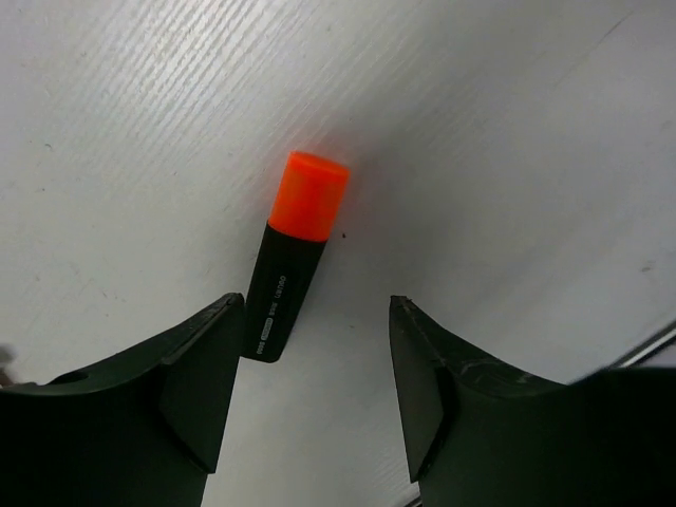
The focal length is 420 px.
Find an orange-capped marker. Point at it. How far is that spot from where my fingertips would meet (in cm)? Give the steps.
Where the fingertips would meet: pixel (315, 304), depth ≈ 14.9 cm
Orange-capped marker: pixel (311, 192), depth ≈ 16.9 cm
Forward = object depth - fingertip depth = 16.9 - 14.9 = 2.0 cm
Right of the fingertips ≈ -0.2 cm
Down from the fingertips ≈ -4.3 cm
Total distance = √(forward² + right² + down²) = √(2.0² + (-0.2)² + (-4.3)²) = 4.7 cm
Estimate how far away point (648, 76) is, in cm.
17.4
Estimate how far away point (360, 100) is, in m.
0.171
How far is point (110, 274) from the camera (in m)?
0.196
